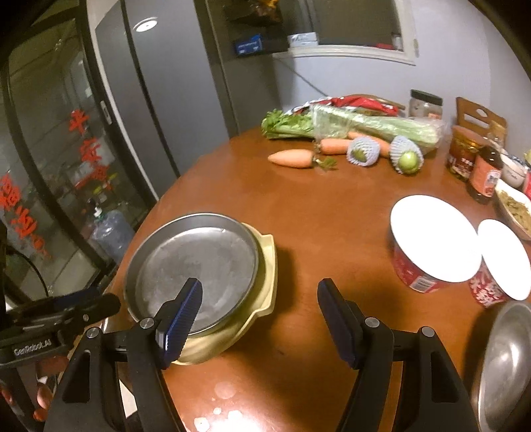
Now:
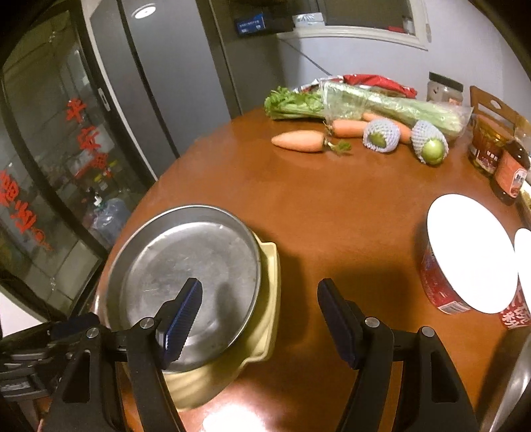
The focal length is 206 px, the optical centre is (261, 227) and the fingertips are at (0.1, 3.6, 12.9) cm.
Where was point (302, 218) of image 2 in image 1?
[293, 221]
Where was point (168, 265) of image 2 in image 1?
[179, 260]
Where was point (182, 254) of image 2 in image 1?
[191, 252]
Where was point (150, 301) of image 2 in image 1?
[163, 289]
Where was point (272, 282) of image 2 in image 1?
[270, 261]
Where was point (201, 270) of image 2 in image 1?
[208, 262]
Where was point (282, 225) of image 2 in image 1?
[276, 227]
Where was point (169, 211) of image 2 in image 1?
[180, 218]
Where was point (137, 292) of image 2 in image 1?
[152, 283]
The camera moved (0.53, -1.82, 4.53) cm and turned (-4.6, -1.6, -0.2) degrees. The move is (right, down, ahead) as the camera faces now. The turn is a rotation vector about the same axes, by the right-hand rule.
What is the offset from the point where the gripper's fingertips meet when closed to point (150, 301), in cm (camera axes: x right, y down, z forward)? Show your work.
Match in image 1: (163, 289)
Lens distortion: too large to triangulate
Estimated depth ≈ 14.4 cm
Right of the camera ≈ -9.3 cm
Down from the camera ≈ 6.1 cm
From the fingertips = (right, down, depth) - fingertips = (-9.3, 6.1, 14.4) - (0.1, 3.6, 12.9) = (-9.4, 2.5, 1.5) cm
Between the fingers? no
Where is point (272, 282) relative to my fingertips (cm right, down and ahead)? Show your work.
Match in image 1: (270, 261)
Lens distortion: small
With the camera's turn undone = (270, 261) rotated by (4.6, 1.6, 0.2) degrees = (276, 244)
Parallax in y = 244 - 282 = -38 px
Pixels from centre = 244 - 227 = 17 px
Depth = (focal length * move down - pixels from centre * move ahead) / parallax = (206 * (-1.82) - 17 * 4.53) / (-38) = (-374.92 - 77.01) / (-38) = -451.93 / (-38) = 11.9 cm
Right of the camera = (x - centre x) * depth / focal length = (272 - 261) * 11.9 / 206 = 0.6 cm
Down from the camera = (y - centre y) * depth / focal length = (282 - 227) * 11.9 / 206 = 3.2 cm
From the fingertips = (right, down, depth) - fingertips = (0.6, 3.2, 11.9) - (0.1, 3.6, 12.9) = (0.5, -0.4, -1.0) cm
Between the fingers? yes
